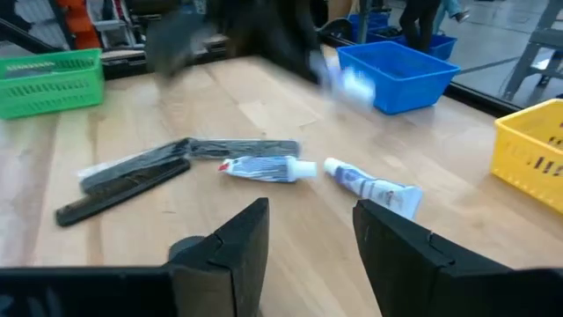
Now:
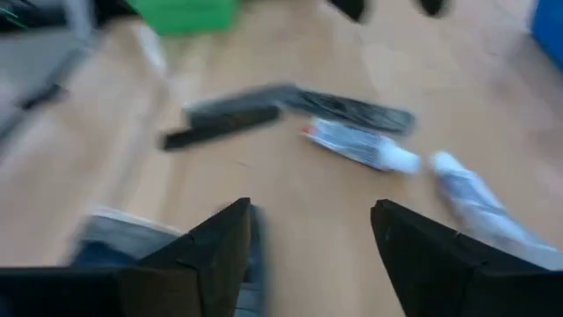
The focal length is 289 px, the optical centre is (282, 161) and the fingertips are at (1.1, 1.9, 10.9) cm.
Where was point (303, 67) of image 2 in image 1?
[192, 125]
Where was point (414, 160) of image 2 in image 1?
[314, 166]
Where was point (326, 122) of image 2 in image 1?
[236, 159]
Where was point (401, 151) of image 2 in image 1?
[302, 162]
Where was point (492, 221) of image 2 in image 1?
[378, 184]
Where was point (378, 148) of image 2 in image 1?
[286, 164]
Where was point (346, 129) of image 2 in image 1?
[254, 158]
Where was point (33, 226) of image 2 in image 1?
out of view
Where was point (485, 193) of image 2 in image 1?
[364, 174]
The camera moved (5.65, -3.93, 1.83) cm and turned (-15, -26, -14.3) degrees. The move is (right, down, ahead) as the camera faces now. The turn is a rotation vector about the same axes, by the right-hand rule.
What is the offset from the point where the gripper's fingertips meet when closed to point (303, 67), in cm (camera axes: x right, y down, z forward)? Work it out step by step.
Same point in image 1: (192, 125)
Lens distortion: small
With the camera's turn undone = (192, 125) rotated by (15, 26, 14.3) degrees = (346, 40)
Disparity in x = 346 - 303 = 43 px
Pixels from centre = 346 - 282 = 64 px
Depth = (focal length · move right - pixels from centre · move ahead) / disparity = (289 · 5.65 - 64 · 1.83) / 43 = (1632.85 - 117.12) / 43 = 1515.73 / 43 = 35.2 cm
Right of the camera ≈ 2.7 cm
Down from the camera ≈ -11.5 cm
Offset = (right, down, depth) - fingertips = (2.7, -11.5, 35.2) - (1.1, 1.9, 10.9) = (1.6, -13.4, 24.3) cm
Between the fingers? no
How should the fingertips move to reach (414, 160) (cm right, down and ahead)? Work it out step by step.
Same point in image 1: (314, 166)
Lens distortion: small
With the camera's turn undone = (314, 166) rotated by (15, 26, 14.3) degrees = (475, 111)
Disparity in x = 475 - 414 = 61 px
Pixels from centre = 475 - 282 = 193 px
Depth = (focal length · move right - pixels from centre · move ahead) / disparity = (289 · 5.65 - 193 · 1.83) / 61 = (1632.85 - 353.19) / 61 = 1279.66 / 61 = 21.0 cm
Right of the camera = (x - centre x) · depth / focal length = (414 - 282) · 21.0 / 289 = 9.6 cm
Down from the camera = (y - centre y) · depth / focal length = (160 - 161) · 21.0 / 289 = -0.1 cm
Offset = (right, down, depth) - fingertips = (9.6, -0.1, 21.0) - (1.1, 1.9, 10.9) = (8.5, -2.0, 10.1) cm
Between the fingers? no
